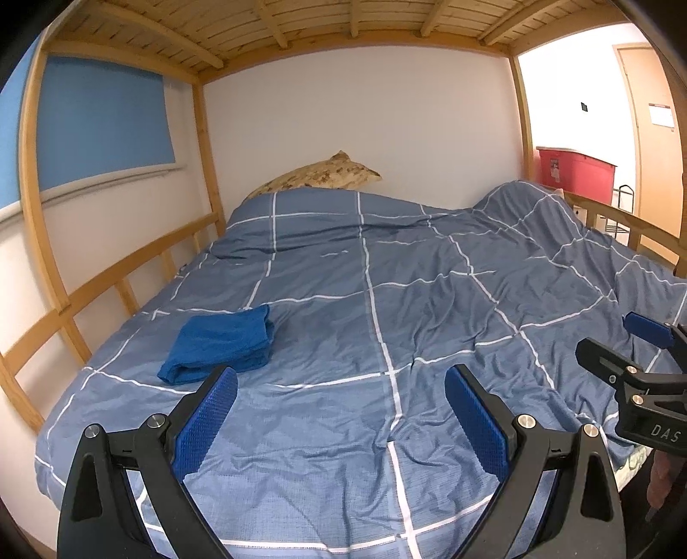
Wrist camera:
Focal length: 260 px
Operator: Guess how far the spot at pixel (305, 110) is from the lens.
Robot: Roughly 114.3 cm
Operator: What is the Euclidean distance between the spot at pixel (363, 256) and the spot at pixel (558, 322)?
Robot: Roughly 58.0 cm
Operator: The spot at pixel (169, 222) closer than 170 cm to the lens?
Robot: Yep
